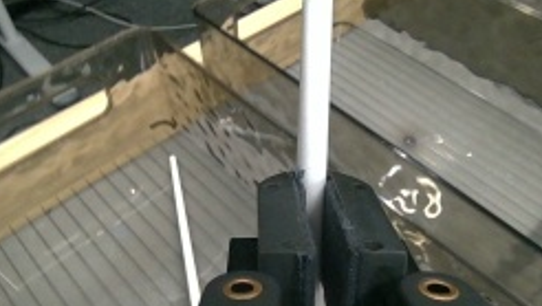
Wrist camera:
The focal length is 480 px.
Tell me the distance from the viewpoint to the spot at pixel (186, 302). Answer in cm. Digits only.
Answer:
24.9
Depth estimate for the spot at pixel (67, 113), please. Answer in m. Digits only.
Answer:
0.276
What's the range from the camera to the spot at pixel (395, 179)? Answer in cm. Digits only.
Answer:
23.0
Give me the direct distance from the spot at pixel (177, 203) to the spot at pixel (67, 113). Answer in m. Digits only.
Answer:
0.082
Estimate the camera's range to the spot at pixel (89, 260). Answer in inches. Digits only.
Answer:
10.5
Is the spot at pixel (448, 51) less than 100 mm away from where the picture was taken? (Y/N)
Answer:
N.
